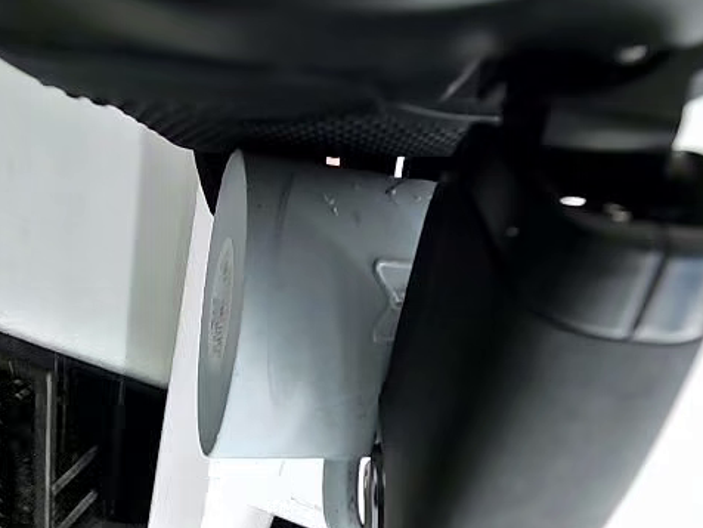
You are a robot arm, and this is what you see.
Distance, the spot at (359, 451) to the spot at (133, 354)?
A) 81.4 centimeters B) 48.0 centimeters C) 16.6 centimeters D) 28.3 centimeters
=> D
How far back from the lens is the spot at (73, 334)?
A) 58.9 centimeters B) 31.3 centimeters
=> B
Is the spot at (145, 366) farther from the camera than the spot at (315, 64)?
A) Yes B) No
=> A
